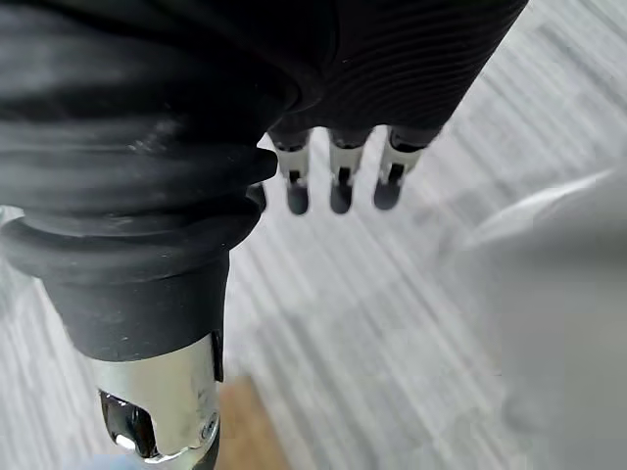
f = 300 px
Measured from the camera, the closer of the spot at pixel column 232, row 292 and the spot at pixel column 507, row 28 is the spot at pixel column 507, row 28.
The camera sees the spot at pixel column 372, row 97 at a depth of 0.070 metres.
The spot at pixel column 378, row 90 lies at roughly 0.067 metres from the camera.
Judging by eye, the spot at pixel column 392, row 231 is 0.547 metres from the camera.
The estimated depth of the spot at pixel column 254, row 364 from the camera is 0.689 metres.
